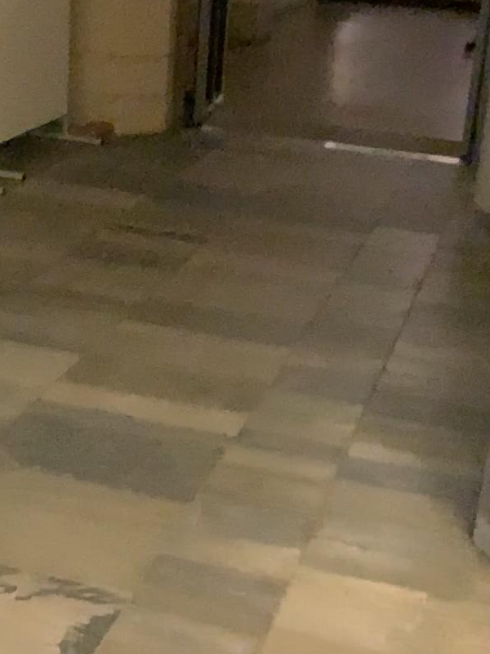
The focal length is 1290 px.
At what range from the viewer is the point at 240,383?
12.9ft

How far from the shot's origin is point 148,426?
11.8ft

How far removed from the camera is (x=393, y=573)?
2.99 metres

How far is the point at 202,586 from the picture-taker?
2.87 metres

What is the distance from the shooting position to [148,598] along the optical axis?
2.80m

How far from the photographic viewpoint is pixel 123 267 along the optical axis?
4857mm

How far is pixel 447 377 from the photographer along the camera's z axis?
4109 mm

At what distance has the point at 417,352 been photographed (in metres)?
4.28
